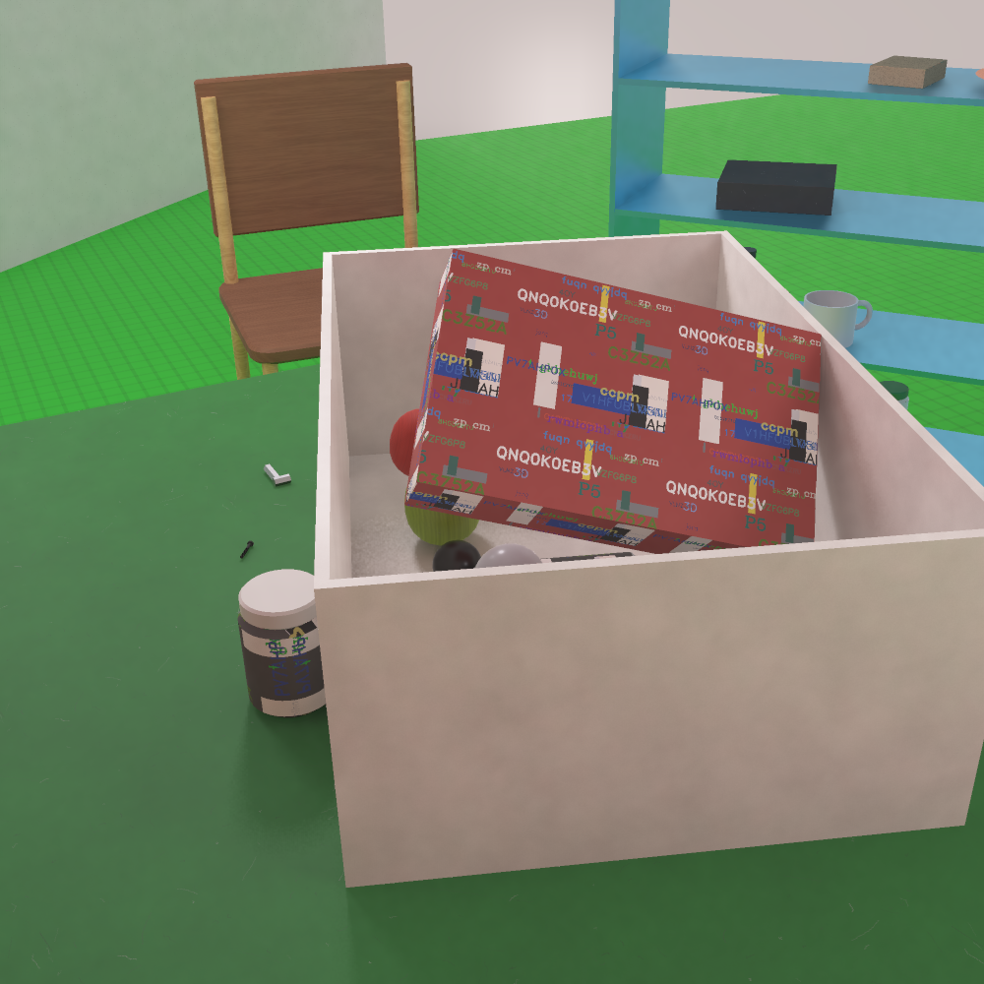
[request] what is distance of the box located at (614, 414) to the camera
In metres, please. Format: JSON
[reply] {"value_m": 0.886}
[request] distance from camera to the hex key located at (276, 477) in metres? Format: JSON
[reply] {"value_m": 1.215}
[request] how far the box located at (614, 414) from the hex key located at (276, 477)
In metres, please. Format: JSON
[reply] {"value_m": 0.451}
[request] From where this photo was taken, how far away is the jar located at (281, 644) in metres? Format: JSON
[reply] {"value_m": 0.856}
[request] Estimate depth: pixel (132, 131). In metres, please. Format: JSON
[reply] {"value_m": 4.450}
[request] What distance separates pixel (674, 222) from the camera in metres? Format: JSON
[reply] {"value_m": 4.357}
